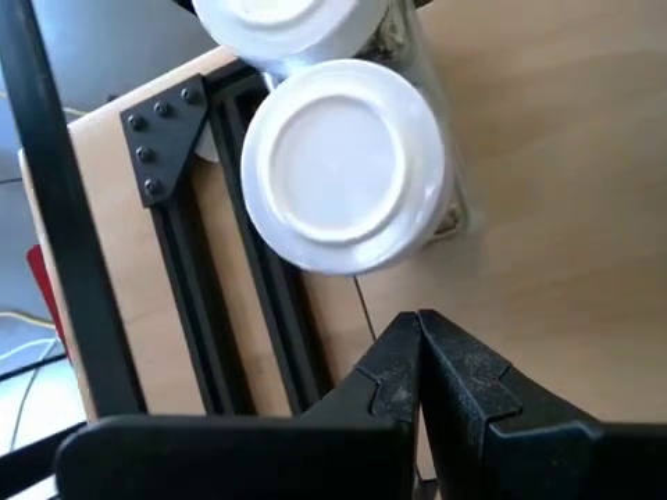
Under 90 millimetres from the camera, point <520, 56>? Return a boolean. false
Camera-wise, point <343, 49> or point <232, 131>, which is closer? point <343, 49>
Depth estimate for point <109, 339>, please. 81 millimetres
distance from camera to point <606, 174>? 163 millimetres
